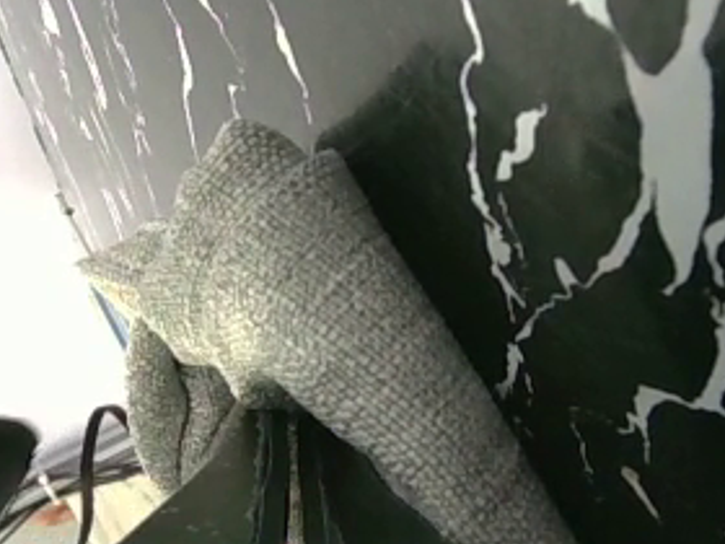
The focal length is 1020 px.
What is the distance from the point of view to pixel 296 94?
128 mm

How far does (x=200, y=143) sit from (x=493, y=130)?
11.6 cm

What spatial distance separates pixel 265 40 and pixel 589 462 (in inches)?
2.64

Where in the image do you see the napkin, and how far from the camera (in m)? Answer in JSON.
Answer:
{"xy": [296, 275], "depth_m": 0.108}

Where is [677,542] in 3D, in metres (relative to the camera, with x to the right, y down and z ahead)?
(0.027, 0.023, 0.087)

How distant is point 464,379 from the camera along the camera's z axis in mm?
108

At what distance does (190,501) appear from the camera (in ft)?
0.317

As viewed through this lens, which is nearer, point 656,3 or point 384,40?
point 656,3

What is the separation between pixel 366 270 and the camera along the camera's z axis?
0.108 meters

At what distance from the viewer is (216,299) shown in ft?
0.372

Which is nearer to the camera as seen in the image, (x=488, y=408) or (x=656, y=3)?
(x=656, y=3)

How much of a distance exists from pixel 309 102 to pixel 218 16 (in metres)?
0.029

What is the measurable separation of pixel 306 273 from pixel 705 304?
1.90 inches

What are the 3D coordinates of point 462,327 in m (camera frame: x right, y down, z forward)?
(0.011, 0.006, 0.112)

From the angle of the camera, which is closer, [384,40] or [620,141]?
[620,141]

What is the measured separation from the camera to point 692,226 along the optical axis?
66 mm

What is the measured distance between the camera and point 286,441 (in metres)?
0.117

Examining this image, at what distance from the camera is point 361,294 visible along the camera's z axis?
107mm
